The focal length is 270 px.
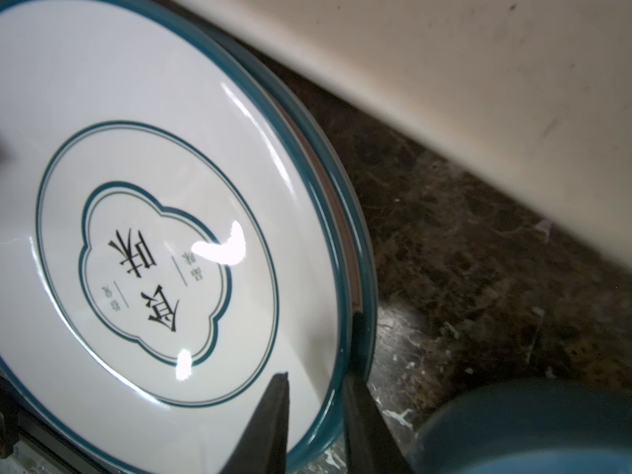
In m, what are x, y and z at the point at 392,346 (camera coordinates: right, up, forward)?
(0.035, -0.047, 0.123)

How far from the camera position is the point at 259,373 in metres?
0.120

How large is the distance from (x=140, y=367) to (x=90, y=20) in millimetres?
145

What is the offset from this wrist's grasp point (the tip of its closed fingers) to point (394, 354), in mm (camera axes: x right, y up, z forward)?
(37, -2, 29)

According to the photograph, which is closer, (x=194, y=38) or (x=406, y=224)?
(x=194, y=38)

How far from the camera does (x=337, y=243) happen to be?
3.22 inches

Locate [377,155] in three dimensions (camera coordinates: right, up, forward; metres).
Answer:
(0.024, 0.030, 0.104)

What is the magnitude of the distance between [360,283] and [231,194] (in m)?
0.056

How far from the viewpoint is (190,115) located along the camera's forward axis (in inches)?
3.59

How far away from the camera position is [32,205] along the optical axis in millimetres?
131

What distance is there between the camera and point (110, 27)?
84mm

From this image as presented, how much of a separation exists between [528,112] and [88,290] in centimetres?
20.5

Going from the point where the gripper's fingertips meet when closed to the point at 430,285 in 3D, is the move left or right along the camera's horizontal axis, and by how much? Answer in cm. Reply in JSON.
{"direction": "right", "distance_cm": 4.9}

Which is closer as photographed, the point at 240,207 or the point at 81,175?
the point at 240,207

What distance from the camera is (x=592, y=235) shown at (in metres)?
0.090

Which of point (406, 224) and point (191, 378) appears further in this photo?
point (191, 378)

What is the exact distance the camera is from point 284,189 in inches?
3.32

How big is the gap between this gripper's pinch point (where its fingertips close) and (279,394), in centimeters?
1.8

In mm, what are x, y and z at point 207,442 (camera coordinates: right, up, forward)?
(-55, -98, 136)

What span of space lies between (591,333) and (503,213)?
54 millimetres

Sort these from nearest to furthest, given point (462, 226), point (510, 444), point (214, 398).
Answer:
1. point (510, 444)
2. point (462, 226)
3. point (214, 398)

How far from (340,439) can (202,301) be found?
0.103m

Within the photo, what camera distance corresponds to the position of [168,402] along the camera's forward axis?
5.55 inches

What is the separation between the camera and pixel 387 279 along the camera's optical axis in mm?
115

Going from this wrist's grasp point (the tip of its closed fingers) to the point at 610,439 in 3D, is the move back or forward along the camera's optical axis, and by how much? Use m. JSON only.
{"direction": "back", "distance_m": 0.029}

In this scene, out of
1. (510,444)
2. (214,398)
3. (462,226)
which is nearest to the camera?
(510,444)

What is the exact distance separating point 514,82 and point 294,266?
3.60 inches
